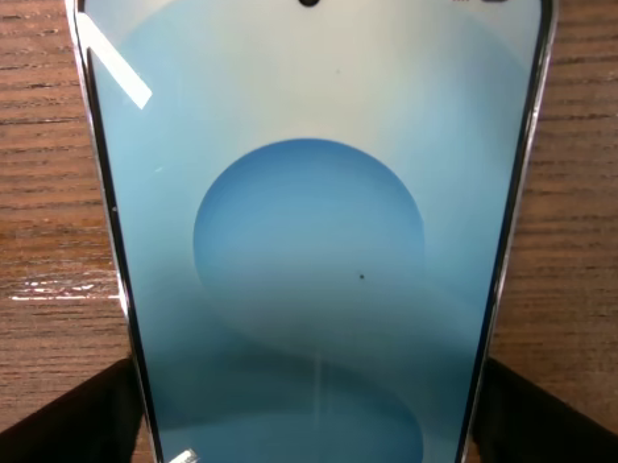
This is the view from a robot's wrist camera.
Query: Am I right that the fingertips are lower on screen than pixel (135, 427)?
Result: no
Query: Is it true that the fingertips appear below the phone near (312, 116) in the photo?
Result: yes
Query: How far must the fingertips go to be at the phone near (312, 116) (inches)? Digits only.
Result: 2.3
